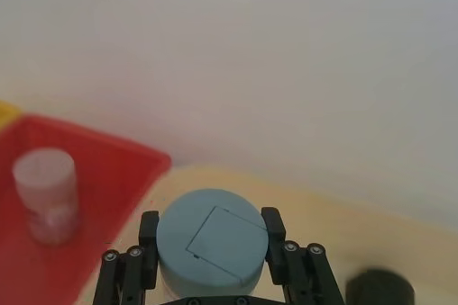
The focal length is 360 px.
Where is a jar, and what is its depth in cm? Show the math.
Pixel: (213, 241)
Endpoints: (157, 244), (268, 239)
Span in the image = sqrt((268 - 157)^2 + (244 - 239)^2) = 111 px
True span ≈ 4.7 cm
Distance = focal length * true span / span in the image = 360 * 4.7 / 111 = 15.2 cm
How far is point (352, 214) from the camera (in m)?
0.353
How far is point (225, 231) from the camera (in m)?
0.154
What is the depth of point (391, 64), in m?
0.339
